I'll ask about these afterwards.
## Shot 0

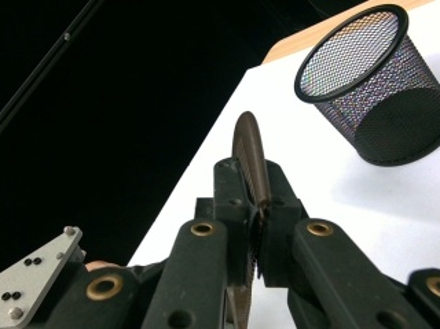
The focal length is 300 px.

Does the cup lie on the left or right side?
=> Right.
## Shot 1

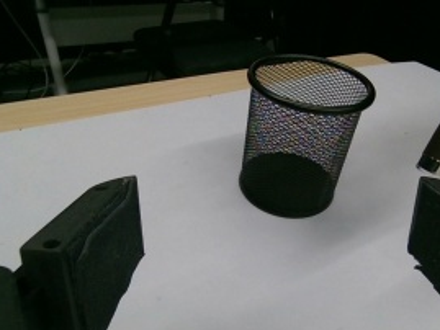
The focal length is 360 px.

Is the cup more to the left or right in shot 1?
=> Right.
